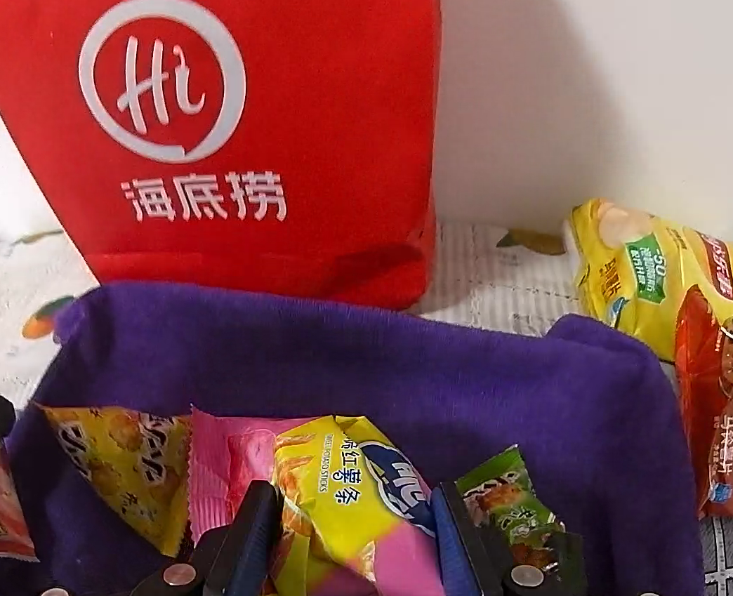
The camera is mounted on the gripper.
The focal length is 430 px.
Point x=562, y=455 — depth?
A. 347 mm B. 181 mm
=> B
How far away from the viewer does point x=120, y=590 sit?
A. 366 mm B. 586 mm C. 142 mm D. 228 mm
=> C
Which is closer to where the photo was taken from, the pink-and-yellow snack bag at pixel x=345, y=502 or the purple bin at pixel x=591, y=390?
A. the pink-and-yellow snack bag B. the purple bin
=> A
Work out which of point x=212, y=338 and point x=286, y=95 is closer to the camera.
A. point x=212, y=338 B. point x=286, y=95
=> B
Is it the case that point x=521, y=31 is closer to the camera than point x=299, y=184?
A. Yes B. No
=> B
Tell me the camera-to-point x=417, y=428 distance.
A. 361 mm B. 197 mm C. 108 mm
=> B
